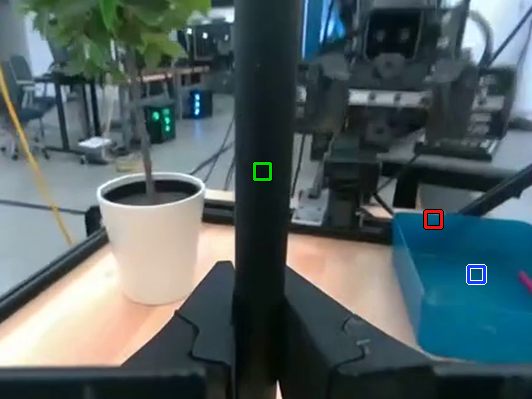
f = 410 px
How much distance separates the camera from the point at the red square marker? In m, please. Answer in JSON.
{"answer_m": 0.623}
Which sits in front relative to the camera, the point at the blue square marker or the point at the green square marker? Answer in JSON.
{"answer": "point at the green square marker"}
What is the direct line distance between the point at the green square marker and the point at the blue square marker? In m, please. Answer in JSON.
{"answer_m": 0.617}
